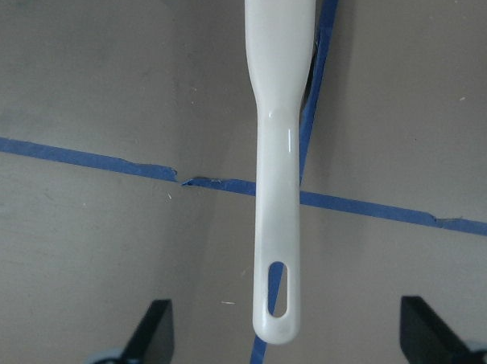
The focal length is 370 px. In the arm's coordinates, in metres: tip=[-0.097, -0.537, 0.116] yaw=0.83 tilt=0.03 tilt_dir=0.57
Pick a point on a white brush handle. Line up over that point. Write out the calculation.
White brush handle: pixel (279, 4)
Going straight down, the gripper lands at: (269, 235)
Offset right in the image ≈ 0.004 m
Offset up in the image ≈ 0.142 m
Image right, in the arm's axes = (cos(yaw), sin(yaw)) = (cos(0.83), sin(0.83)) = (0.675, 0.738)
Image up, in the arm's axes = (-sin(yaw), cos(yaw)) = (-0.738, 0.675)
Move = offset right * image right + offset up * image up = 0.004 * (0.675, 0.738) + 0.142 * (-0.738, 0.675) = (-0.102, 0.099) m
New position = tip + move = (-0.097, -0.537) + (-0.102, 0.099) = (-0.199, -0.438) m
Length of the move = sqrt((-0.102)^2 + 0.099^2) = 0.142 m
Lined up before the move (within 0.02 m)? 0.142 >= 0.02, so no
